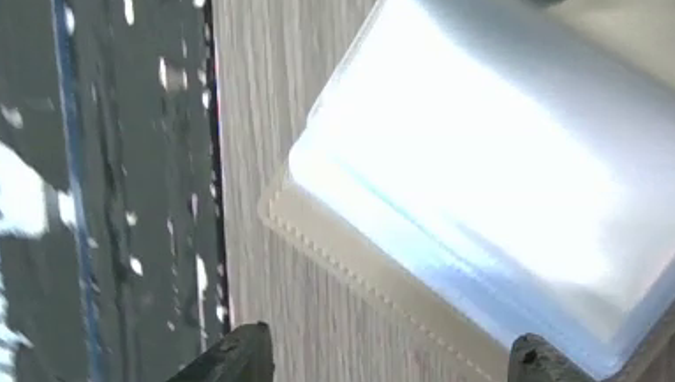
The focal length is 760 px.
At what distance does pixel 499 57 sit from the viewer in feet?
0.571

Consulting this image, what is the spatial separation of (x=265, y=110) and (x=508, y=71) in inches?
3.44

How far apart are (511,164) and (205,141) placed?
11.1 centimetres

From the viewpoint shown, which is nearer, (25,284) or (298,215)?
(298,215)

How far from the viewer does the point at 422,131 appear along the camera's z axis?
18.4cm

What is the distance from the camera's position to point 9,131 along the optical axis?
0.288 metres

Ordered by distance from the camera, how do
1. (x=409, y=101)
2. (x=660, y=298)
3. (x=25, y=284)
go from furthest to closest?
(x=25, y=284) → (x=409, y=101) → (x=660, y=298)

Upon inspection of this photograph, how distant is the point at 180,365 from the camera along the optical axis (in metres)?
0.269

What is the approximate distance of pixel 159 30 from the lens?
25.2 cm

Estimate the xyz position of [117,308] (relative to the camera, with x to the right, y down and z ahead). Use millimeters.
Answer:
(-79, 43, 279)

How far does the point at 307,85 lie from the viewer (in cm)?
22.7

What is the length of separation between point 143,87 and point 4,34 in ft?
0.204

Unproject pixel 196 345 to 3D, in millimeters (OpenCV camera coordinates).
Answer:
(-48, 54, 264)

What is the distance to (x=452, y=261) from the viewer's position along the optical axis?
0.185 meters

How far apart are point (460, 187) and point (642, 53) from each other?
0.176ft

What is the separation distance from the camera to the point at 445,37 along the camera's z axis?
17.8 cm

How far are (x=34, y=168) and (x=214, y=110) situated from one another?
8.1 cm

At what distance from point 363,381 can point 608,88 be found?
11.6cm

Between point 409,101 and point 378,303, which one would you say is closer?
point 409,101

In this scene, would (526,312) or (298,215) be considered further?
(298,215)

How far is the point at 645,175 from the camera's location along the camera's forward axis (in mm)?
162

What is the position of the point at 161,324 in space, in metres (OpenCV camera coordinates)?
(-0.061, 0.047, 0.271)

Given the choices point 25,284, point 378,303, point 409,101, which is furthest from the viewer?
point 25,284
